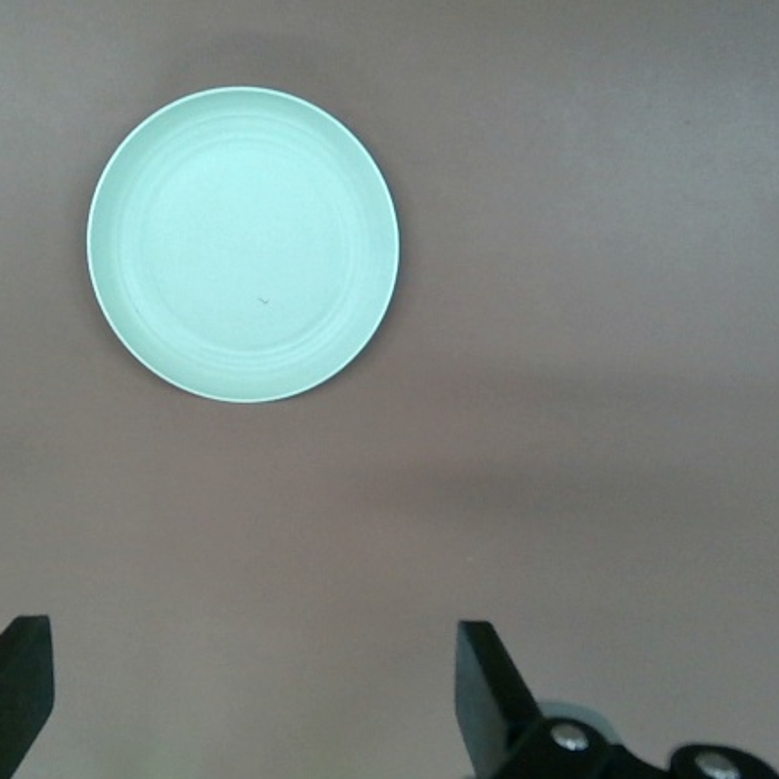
**Question:** How far away does the green plate located at (242, 242) sit from the point where this was shot?
**Answer:** 517 millimetres

**Question:** Would a 93 millimetres slot accommodate the green plate located at (242, 242) widthwise?
**Answer:** No

